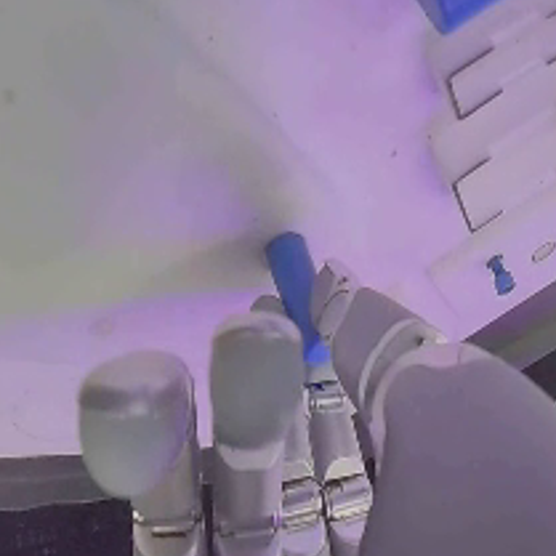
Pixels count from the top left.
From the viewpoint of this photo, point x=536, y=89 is 4.2in away.
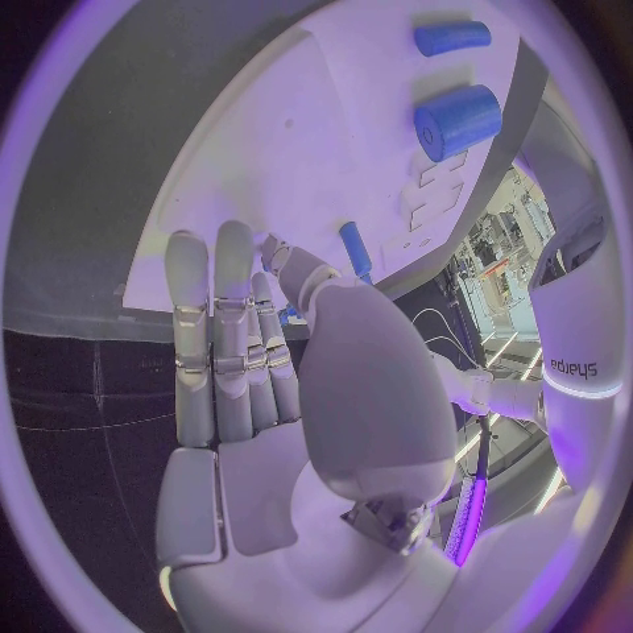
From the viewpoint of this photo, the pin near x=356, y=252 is 5.9in away.
